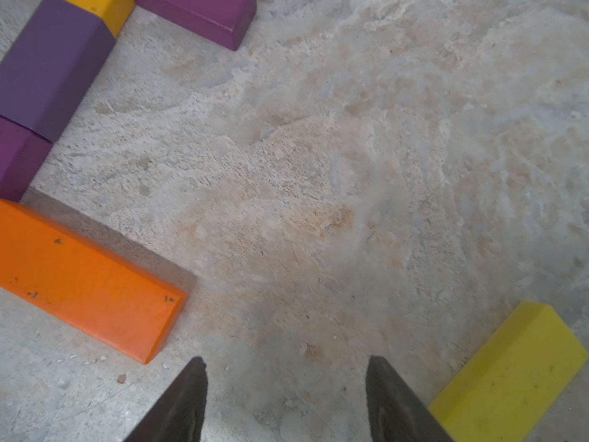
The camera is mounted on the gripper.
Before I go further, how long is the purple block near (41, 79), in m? 0.062
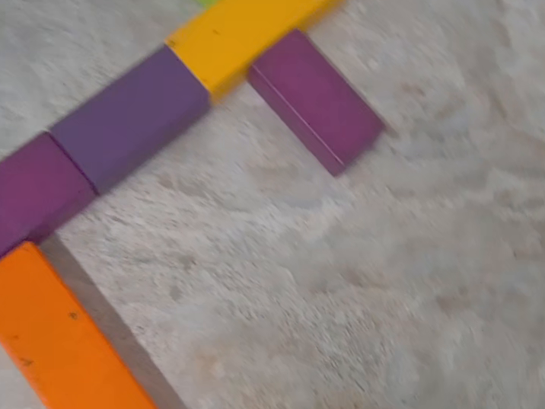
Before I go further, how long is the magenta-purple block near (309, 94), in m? 0.063
